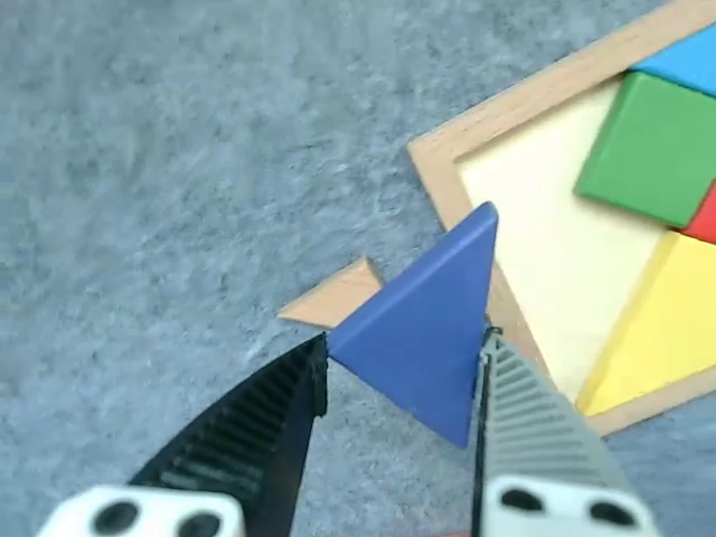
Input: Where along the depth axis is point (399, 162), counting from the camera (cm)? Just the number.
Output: 15.5
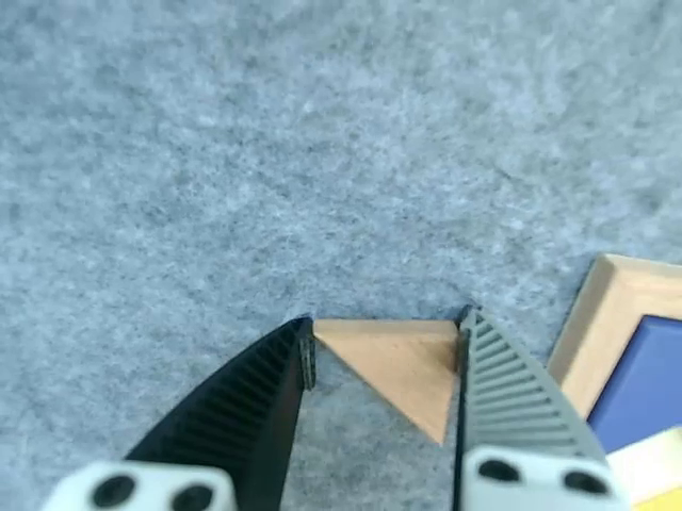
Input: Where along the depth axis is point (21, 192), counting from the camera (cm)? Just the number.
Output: 11.1
